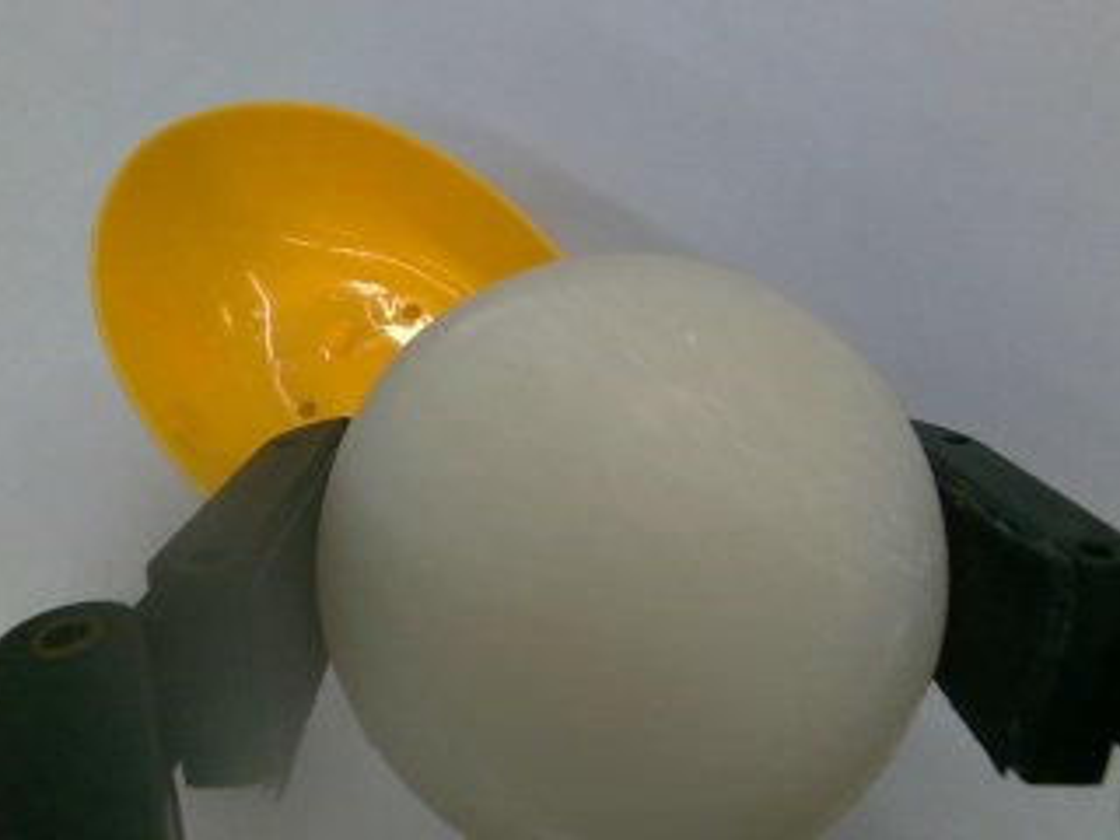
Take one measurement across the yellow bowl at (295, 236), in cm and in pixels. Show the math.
Actual size ≈ 7.4 cm
Edge pixels: (120, 377), (422, 143)
Size in the image = √((422 − 120)² + (377 − 143)²) = 382 px
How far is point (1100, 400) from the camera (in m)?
0.175
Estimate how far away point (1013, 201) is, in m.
0.191
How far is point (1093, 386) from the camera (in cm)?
17.6
